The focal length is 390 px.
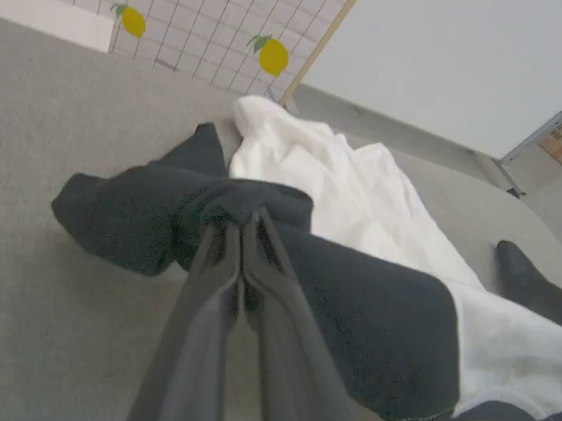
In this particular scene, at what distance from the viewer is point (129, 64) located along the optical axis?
363 mm

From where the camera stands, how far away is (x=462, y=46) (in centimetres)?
127.4

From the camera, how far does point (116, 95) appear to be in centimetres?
32.2

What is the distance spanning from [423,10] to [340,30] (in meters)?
0.24

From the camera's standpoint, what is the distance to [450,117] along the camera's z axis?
152.6 cm

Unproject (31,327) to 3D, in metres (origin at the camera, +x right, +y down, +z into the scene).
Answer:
(-0.127, 0.061, 0.185)

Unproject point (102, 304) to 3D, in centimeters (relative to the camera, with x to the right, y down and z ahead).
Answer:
(-10.1, 5.4, 21.1)

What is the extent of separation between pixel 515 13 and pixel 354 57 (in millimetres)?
492

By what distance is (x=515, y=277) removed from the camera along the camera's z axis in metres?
0.48

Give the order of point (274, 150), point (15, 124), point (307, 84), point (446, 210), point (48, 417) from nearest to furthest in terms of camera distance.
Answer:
point (48, 417) → point (15, 124) → point (274, 150) → point (446, 210) → point (307, 84)

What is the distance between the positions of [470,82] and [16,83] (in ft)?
4.80

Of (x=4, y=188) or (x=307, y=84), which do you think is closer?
(x=4, y=188)

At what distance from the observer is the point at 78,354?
0.19 metres

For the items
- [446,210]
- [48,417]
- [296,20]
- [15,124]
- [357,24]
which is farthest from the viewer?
[357,24]

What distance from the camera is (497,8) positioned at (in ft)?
3.91

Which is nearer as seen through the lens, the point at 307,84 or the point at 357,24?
the point at 357,24

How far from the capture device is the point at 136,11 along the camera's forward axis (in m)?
0.78

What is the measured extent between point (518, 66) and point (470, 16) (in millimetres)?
322

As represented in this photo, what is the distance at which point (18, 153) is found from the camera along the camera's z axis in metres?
0.24

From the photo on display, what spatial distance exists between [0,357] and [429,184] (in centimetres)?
52.0

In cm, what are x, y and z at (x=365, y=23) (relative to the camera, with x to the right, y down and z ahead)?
(24.4, -54.4, 113.6)

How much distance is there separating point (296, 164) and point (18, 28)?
0.29m

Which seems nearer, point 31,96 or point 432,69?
point 31,96
